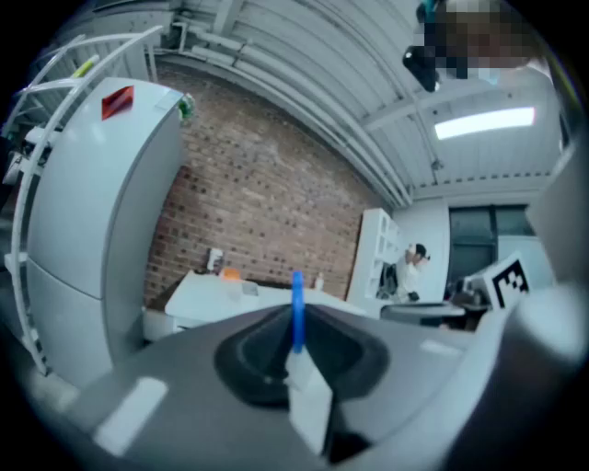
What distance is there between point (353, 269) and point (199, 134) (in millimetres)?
2258

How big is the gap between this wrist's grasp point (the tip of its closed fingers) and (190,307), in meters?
0.548

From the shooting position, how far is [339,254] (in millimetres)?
1646

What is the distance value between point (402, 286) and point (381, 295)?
27.4 centimetres

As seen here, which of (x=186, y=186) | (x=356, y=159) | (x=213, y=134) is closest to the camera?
(x=186, y=186)

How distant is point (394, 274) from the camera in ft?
4.915

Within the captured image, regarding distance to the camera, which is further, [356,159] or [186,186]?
[356,159]

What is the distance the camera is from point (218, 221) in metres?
0.947

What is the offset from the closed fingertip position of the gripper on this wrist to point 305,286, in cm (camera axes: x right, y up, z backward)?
(9.2, -47.1, -126.1)

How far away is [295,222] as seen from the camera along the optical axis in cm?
130.6

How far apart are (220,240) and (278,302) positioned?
1.986 ft

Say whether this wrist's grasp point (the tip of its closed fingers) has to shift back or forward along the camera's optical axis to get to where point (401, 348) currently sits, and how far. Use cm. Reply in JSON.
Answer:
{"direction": "back", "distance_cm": 6.9}

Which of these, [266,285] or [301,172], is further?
[301,172]

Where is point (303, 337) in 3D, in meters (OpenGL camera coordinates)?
(0.006, -0.081, -0.096)

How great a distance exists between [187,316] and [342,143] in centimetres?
205.1

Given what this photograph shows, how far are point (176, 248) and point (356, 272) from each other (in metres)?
1.893

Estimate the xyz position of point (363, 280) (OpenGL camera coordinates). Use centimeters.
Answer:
(84.2, -55.6, -158.5)

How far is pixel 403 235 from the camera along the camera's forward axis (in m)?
2.307

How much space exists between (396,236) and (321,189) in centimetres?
153.5

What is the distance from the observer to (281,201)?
1223mm

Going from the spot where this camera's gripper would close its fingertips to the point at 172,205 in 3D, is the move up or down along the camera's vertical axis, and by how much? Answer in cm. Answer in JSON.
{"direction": "up", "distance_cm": 26.1}

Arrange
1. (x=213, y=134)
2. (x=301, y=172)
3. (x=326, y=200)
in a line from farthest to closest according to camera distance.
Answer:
(x=326, y=200)
(x=301, y=172)
(x=213, y=134)

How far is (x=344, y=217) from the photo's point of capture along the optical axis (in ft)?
5.577

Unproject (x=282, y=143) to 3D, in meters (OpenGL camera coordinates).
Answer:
(-0.130, 0.914, -1.218)

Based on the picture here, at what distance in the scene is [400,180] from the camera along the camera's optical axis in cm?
225.0

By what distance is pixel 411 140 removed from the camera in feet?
4.721

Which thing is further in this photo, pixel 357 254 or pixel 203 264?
pixel 357 254
